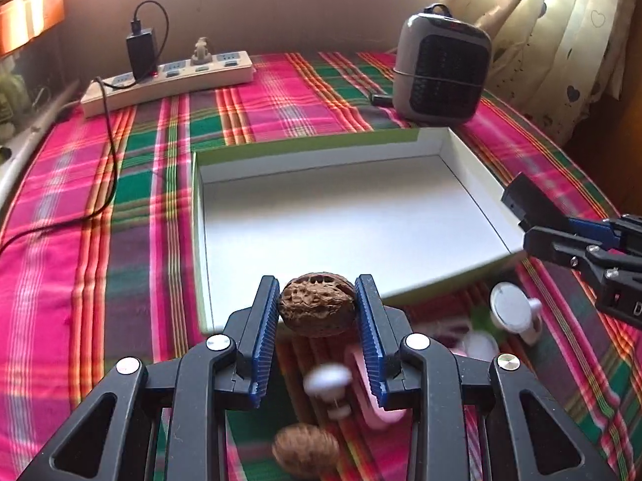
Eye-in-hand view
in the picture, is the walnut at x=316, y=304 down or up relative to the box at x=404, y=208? down
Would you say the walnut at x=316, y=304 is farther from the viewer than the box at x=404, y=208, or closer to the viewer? closer
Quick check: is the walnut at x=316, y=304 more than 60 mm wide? No
